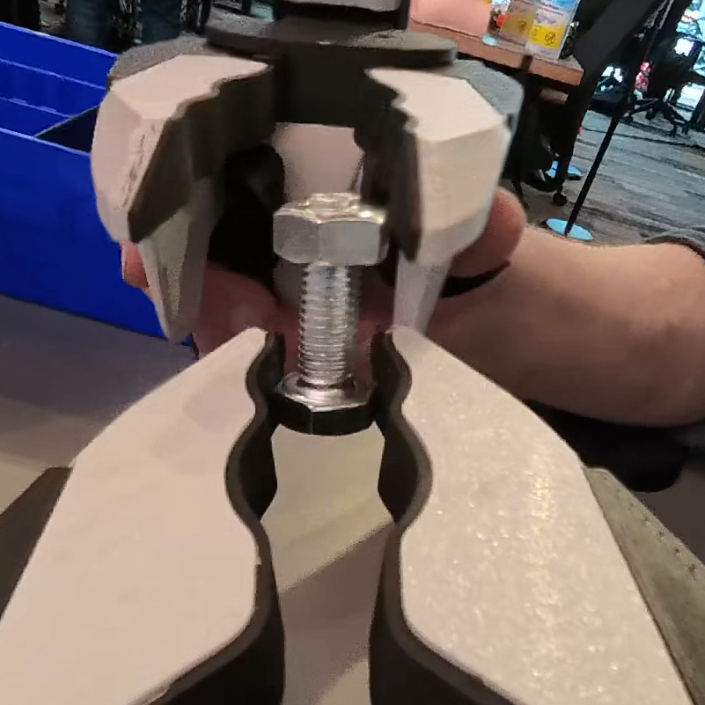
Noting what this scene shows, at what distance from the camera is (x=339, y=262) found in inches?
4.25

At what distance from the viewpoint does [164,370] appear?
39.2 centimetres

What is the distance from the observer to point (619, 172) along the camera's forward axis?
14.409 feet

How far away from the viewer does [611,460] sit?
0.395 m

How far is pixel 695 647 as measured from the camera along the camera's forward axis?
2.73 inches

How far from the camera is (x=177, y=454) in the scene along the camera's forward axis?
0.307ft
